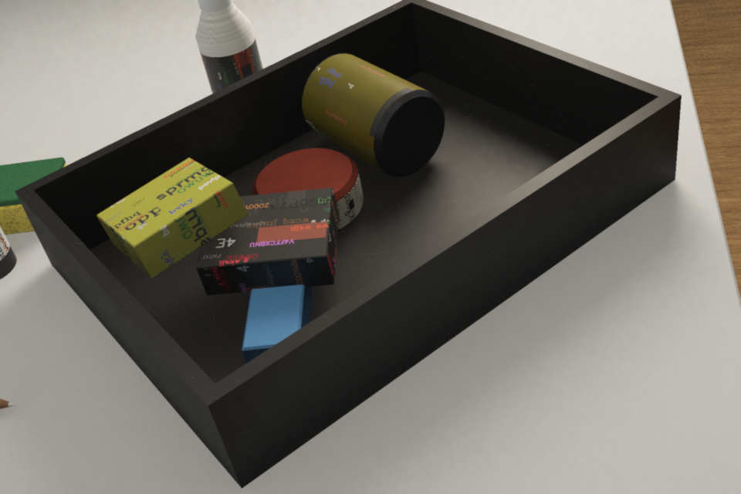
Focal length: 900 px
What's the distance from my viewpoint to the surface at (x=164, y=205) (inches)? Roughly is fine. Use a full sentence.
The estimated depth of the surface at (x=164, y=205) from the camera is 24 inches.
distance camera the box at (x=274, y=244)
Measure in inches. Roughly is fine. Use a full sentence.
The estimated depth of the box at (x=274, y=244) from the camera is 24 inches.
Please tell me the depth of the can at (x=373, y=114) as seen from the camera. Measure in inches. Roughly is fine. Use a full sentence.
The can at (x=373, y=114) lies at roughly 28 inches from the camera.
